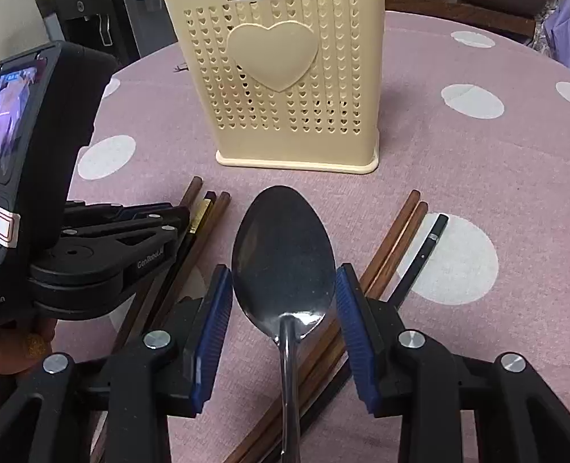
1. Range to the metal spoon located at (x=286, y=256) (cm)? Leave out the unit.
11.8
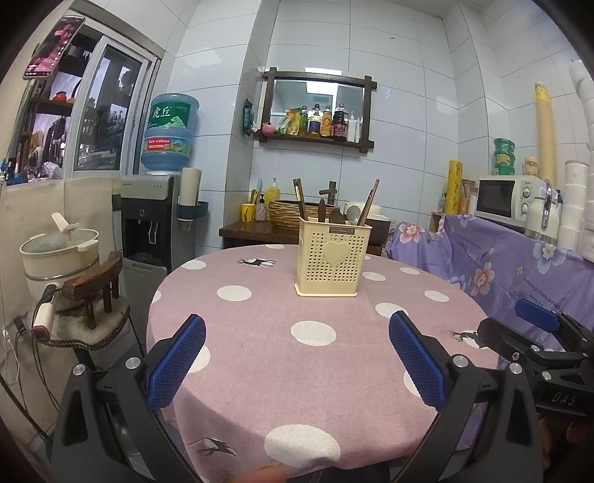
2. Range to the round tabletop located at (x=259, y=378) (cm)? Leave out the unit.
23.3
